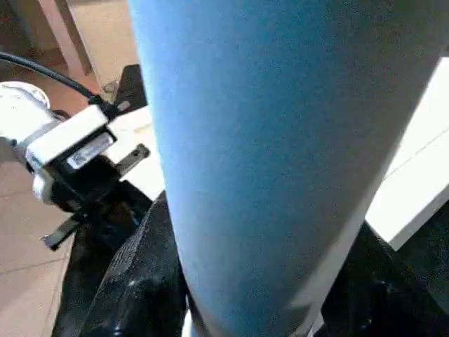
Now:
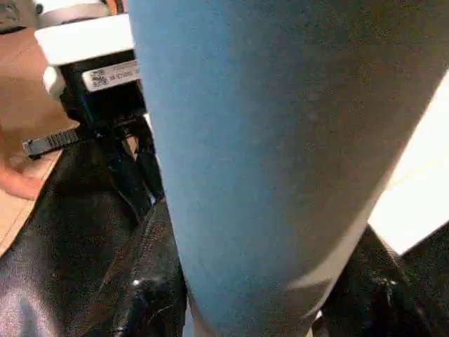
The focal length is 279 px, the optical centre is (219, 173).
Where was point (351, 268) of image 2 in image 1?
on the gripper
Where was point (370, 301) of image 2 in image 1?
on the gripper
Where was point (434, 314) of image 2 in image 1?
on the gripper
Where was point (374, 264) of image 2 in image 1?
on the gripper
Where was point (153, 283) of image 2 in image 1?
on the gripper
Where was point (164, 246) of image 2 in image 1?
on the gripper
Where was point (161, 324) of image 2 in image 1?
on the gripper
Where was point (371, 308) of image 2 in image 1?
on the gripper
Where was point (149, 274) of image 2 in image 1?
on the gripper
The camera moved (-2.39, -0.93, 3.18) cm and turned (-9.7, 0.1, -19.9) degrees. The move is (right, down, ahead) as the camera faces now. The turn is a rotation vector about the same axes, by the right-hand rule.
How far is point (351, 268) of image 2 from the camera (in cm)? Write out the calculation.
Same point in image 1: it moves with the camera, so can't triangulate
Estimated depth ≈ 7.1 cm
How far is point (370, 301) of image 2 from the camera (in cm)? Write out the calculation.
Same point in image 1: it moves with the camera, so can't triangulate
Estimated depth ≈ 6.6 cm
